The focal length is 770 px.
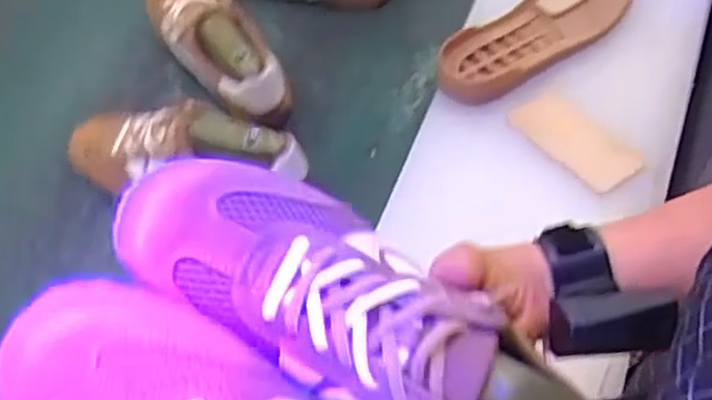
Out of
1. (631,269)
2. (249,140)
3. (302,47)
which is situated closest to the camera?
(631,269)

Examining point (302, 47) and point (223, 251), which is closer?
point (223, 251)

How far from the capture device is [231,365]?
296 millimetres

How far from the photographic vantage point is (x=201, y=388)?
0.933ft

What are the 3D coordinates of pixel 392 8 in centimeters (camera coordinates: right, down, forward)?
(4.5, -23.4, 95.2)

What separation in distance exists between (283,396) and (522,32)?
0.610 meters

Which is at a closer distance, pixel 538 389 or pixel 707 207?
pixel 538 389

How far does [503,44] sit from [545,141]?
0.445 ft

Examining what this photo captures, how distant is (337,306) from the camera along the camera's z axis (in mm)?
326

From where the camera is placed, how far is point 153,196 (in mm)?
328

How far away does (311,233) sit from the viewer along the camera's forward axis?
34.0cm

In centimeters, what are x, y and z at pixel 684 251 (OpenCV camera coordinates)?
(18.7, 2.9, 42.4)

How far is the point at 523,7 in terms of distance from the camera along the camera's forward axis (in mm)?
822

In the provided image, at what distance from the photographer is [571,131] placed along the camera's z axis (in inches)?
28.67

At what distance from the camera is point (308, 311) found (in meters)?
0.324

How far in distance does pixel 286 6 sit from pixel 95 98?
0.261 m

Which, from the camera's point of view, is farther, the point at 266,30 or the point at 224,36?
the point at 266,30

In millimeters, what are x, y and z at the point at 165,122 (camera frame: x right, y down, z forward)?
(-192, -78, 801)

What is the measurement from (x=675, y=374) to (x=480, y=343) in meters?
0.082

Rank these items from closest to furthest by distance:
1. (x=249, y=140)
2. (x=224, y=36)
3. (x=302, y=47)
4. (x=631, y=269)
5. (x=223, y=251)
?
(x=223, y=251) → (x=631, y=269) → (x=249, y=140) → (x=224, y=36) → (x=302, y=47)

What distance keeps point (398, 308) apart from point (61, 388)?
0.134m

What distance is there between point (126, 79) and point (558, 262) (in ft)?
2.341

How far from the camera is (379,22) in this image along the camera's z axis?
95.5 cm
